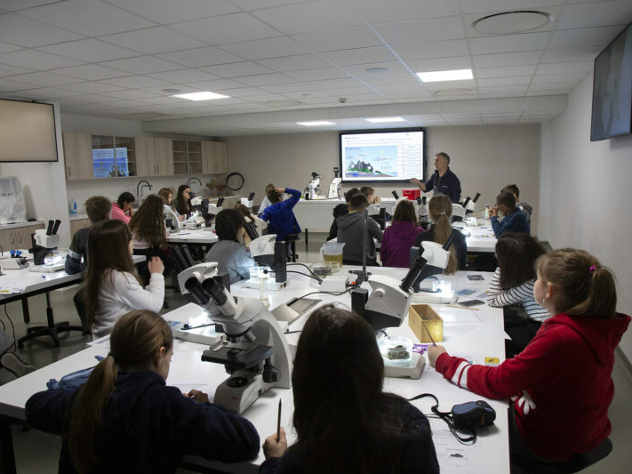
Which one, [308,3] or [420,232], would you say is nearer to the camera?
[308,3]

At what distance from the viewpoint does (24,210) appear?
20.4 feet

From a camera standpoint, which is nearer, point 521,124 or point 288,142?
point 521,124

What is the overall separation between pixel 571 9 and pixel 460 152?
21.7 feet

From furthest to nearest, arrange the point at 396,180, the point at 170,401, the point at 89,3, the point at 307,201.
the point at 396,180, the point at 307,201, the point at 89,3, the point at 170,401

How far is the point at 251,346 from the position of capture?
4.76ft

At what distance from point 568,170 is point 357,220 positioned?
3756mm

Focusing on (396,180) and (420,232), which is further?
(396,180)

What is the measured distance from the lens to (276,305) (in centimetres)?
249

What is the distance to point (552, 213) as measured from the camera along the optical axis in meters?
7.59

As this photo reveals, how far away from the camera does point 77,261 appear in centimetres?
356

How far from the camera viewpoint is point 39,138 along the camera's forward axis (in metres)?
5.85

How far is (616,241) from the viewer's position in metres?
3.46

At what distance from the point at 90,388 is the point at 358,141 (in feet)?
29.9

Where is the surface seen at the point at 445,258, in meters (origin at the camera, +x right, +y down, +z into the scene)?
(0.65, 0.11, 2.19)

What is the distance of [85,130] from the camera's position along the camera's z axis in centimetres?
765

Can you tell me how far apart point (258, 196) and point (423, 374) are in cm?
973

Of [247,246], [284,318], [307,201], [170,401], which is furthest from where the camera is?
[307,201]

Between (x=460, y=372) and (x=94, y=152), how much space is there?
24.2 ft

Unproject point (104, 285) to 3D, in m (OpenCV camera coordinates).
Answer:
(-1.05, 0.24, 2.22)

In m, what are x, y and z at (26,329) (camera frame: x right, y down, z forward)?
(-2.70, 0.86, 4.17)

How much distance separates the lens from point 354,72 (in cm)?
458

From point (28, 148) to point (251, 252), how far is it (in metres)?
4.49
